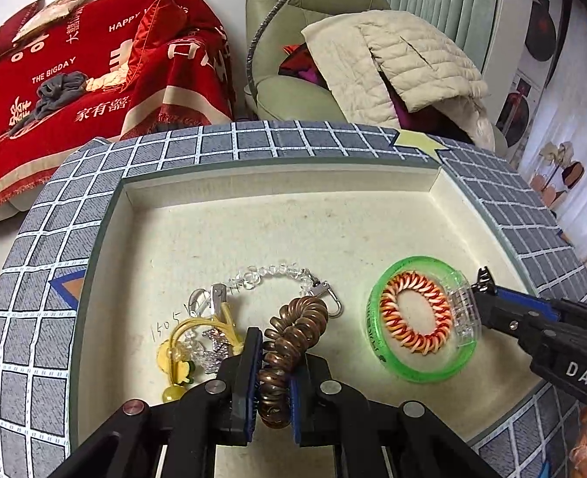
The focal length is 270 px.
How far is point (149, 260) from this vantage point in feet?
0.530

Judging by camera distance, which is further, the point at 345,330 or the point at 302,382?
the point at 345,330

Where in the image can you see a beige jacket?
(395, 61)

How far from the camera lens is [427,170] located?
0.764 ft

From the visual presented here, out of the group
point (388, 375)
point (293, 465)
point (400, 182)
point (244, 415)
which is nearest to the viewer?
point (244, 415)

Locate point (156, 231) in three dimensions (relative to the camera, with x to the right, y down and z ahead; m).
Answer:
(-0.100, -0.007, 0.179)

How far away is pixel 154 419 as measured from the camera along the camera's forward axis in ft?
0.193

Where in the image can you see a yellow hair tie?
[191,352]

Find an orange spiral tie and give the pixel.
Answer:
(414, 317)

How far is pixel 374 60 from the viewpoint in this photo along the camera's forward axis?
0.507m

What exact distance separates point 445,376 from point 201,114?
811 mm

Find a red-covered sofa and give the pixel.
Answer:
[57,78]

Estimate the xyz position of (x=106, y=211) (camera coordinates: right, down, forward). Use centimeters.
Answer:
(-12.2, -2.1, 14.5)

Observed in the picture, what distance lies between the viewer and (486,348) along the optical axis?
141mm

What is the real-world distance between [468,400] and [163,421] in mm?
165

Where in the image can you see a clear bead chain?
[250, 277]

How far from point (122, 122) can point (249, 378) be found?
0.869m

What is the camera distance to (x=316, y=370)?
3.35 inches

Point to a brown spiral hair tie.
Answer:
(293, 339)

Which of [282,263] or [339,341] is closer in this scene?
[339,341]

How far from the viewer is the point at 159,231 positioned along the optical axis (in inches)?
7.06

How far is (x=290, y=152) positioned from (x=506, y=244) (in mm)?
254

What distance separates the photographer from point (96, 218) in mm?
185
